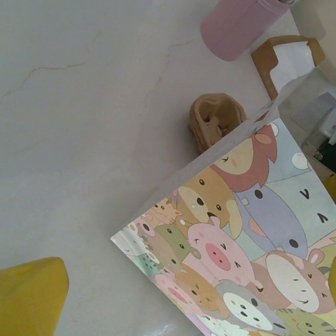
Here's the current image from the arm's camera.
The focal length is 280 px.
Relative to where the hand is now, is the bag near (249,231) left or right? Measured against the claw, the bag near (249,231) lies right.
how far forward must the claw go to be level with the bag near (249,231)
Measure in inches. The along-axis distance from the fingertips to the bag near (249,231) works out to 3.4 inches.
